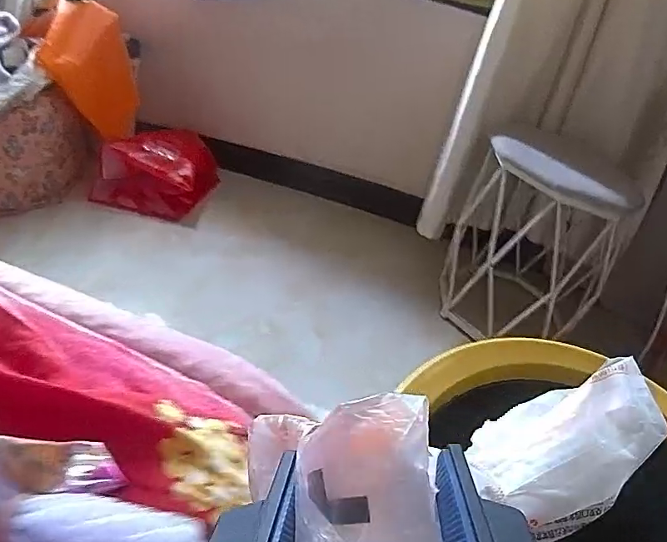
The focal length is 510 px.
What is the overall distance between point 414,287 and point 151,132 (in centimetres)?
90.9

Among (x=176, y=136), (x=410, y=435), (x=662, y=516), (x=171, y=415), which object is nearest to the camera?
(x=410, y=435)

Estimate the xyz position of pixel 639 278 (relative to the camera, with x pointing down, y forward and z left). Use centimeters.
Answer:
(-0.4, 121.8, -82.8)

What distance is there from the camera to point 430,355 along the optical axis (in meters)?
1.084

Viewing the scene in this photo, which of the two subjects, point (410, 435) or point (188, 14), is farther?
point (188, 14)

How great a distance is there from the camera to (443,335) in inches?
44.80

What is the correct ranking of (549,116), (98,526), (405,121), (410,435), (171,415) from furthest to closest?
(405,121) > (549,116) > (171,415) > (98,526) > (410,435)

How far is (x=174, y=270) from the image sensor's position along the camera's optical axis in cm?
116.3

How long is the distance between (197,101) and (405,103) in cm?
63.1

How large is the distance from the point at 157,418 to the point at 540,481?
6.45 inches

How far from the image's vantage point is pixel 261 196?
1.489 meters

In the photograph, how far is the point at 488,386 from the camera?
0.989 feet

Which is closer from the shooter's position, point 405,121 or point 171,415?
point 171,415

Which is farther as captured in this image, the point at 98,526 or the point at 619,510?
the point at 619,510

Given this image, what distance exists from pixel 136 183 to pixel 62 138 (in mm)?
257

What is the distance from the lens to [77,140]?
131.3 cm

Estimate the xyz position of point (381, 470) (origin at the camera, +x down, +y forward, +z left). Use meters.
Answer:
(0.042, 0.103, -0.010)

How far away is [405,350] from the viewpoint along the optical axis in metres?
1.088

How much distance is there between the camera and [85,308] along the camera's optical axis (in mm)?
310

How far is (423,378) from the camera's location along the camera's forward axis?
27.2 centimetres

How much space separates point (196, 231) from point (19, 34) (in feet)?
2.711

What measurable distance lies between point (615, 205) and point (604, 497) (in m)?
0.859

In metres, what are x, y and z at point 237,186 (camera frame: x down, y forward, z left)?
(-0.260, 1.518, 0.288)
